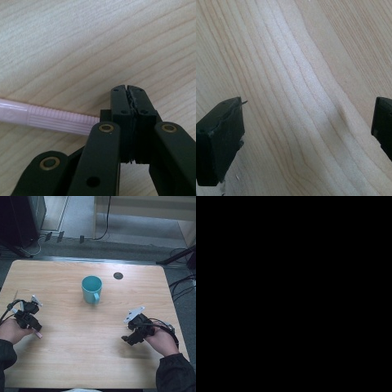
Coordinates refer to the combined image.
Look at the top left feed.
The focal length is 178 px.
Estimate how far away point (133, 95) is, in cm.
8.9
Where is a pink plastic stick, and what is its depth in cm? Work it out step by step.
Position in the image: (16, 113)
Edge pixels: (14, 122), (17, 102)
Span in the image = √((17 − 14)² + (122 − 102)²) = 20 px
True span ≈ 1.2 cm
Depth = focal length × true span ÷ span in the image = 178 × 1.2 ÷ 20 = 10.7 cm
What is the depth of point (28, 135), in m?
0.106
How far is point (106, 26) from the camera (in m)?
0.102
